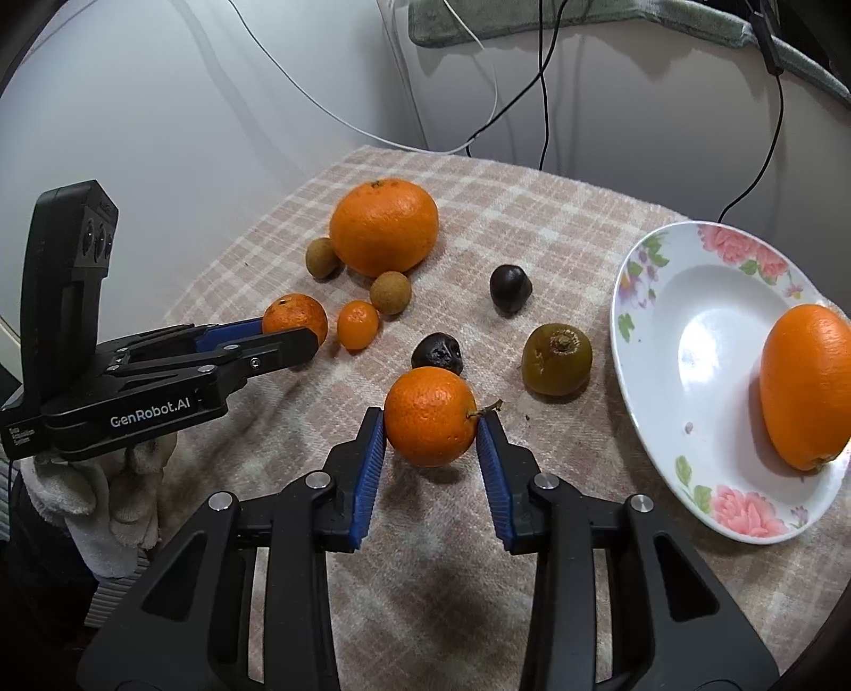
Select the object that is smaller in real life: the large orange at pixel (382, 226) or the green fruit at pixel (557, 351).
the green fruit
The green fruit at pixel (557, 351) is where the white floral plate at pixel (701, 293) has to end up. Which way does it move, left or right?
left
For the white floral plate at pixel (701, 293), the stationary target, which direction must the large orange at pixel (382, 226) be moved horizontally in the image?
right
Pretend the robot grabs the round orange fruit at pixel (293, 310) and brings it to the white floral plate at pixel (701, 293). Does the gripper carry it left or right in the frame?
right
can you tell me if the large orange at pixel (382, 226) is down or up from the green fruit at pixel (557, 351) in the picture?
up
